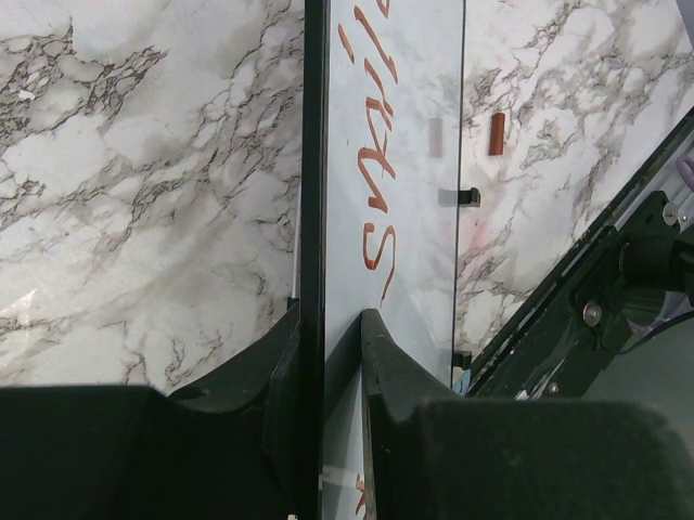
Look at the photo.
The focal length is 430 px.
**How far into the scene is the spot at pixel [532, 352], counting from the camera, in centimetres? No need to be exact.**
46 centimetres

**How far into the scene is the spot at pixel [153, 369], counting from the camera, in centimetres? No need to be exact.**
31 centimetres

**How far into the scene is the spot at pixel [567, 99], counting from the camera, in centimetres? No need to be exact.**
46 centimetres

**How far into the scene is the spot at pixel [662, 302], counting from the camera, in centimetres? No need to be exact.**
54 centimetres

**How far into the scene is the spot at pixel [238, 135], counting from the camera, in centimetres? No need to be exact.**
32 centimetres

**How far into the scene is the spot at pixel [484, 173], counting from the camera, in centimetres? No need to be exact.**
42 centimetres

